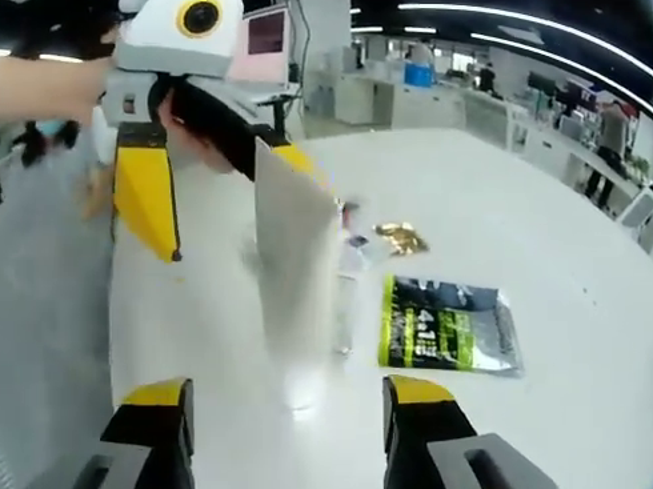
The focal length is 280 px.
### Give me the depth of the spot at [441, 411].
I'd say 3.0 inches.

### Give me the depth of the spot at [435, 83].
I'd say 113.1 inches.

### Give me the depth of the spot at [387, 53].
I'd say 183.5 inches.

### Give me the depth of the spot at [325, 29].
I'd say 141.4 inches.

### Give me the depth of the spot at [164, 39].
I'd say 4.3 inches.

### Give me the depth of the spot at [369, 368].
I'd say 8.9 inches.

